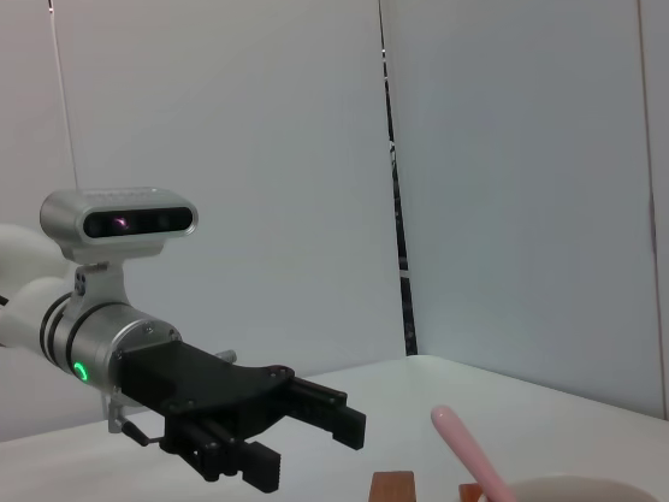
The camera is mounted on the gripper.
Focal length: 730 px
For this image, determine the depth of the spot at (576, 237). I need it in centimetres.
74.4 centimeters
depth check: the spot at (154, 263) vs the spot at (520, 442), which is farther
the spot at (154, 263)
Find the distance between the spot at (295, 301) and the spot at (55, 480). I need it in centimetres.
37.1 centimeters
